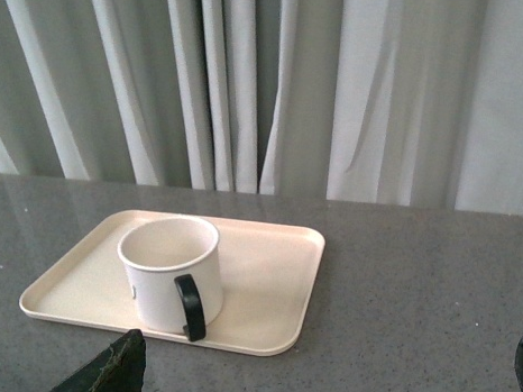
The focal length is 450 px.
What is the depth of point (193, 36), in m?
0.59
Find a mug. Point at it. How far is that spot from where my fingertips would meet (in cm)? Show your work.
Where the fingertips would meet: at (329, 345), depth ≈ 10.0 cm
Mug: at (167, 255), depth ≈ 47.8 cm
Ahead = object depth - fingertip depth = 47.8 - 10.0 = 37.8 cm
Right of the fingertips ≈ -14.3 cm
Down from the fingertips ≈ -1.1 cm
Distance = √(ahead² + right² + down²) = √(37.8² + (-14.3)² + (-1.1)²) = 40.4 cm
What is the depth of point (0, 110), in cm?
72.7
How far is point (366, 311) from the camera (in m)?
0.47
